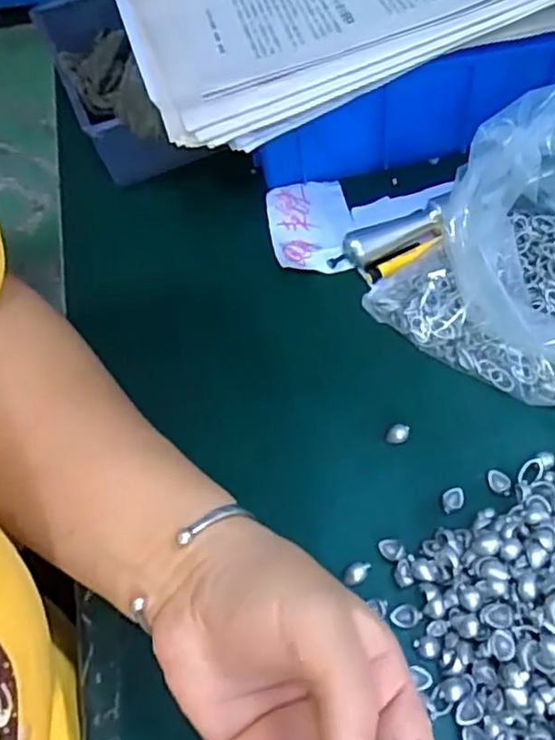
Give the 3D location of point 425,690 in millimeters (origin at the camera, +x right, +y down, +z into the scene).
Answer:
(65, 137, 279)

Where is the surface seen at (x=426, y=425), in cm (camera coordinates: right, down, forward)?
(8.1, 2.9, 34.5)

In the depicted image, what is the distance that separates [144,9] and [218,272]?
0.164 metres

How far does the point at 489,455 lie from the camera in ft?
1.082

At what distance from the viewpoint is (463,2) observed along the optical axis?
12.94 inches

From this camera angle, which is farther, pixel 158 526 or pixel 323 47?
pixel 323 47

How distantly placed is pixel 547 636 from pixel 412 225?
0.237 meters

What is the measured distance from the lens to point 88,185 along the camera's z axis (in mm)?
452

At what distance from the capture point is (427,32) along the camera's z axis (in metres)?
0.330

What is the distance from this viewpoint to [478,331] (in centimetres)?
34.7

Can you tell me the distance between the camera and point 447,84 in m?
0.377

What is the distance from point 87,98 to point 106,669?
337mm

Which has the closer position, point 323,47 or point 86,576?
point 86,576

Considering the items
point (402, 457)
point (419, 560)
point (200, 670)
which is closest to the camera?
point (200, 670)

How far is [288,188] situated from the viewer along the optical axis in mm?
429

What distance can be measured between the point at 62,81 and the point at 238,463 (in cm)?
27.5

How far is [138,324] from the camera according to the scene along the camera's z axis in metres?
0.380

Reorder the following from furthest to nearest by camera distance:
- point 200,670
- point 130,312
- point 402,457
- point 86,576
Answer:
point 130,312, point 402,457, point 86,576, point 200,670

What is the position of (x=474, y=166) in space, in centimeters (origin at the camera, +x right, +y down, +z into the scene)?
(10.6, -10.9, 34.0)

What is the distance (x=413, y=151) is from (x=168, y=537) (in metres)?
0.296

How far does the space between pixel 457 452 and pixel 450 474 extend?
0.013 metres

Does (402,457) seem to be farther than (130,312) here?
No

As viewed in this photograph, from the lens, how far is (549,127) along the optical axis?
0.339 metres
